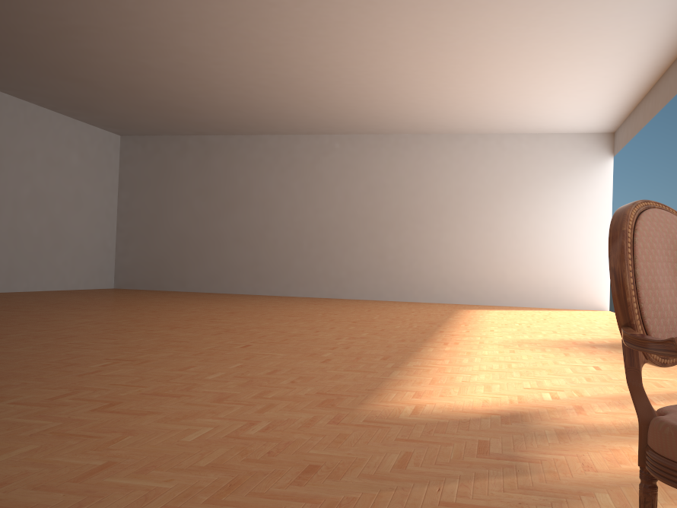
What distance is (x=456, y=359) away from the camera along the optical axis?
18.6ft

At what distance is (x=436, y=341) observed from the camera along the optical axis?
23.3ft

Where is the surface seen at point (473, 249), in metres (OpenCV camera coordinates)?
(3.15, -0.10, 15.65)

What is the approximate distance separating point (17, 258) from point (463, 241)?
9.73 metres

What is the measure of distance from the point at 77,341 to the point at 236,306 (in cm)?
596

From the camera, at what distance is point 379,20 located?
885cm

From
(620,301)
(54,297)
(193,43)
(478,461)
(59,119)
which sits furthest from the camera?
(59,119)

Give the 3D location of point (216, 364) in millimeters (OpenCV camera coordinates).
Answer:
(-885, 804, 4919)

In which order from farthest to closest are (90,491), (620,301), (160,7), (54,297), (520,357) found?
(54,297)
(160,7)
(520,357)
(90,491)
(620,301)

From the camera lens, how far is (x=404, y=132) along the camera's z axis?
15934 millimetres

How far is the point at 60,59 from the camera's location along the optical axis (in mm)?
11211

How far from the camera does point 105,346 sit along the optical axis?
18.9ft

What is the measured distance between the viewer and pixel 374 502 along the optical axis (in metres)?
2.11

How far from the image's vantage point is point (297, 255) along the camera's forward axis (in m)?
16.6

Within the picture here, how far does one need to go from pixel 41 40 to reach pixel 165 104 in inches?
154

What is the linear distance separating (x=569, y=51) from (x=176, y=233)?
11.0 meters

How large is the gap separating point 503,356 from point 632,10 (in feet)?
16.1

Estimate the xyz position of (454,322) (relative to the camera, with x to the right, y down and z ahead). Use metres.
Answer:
(1.72, 1.01, 9.94)

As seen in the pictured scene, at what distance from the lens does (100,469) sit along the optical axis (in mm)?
2365

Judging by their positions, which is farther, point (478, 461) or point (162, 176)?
point (162, 176)

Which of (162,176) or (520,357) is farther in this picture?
(162,176)

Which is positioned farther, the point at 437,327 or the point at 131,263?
the point at 131,263

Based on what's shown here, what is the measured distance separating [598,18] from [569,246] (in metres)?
7.53
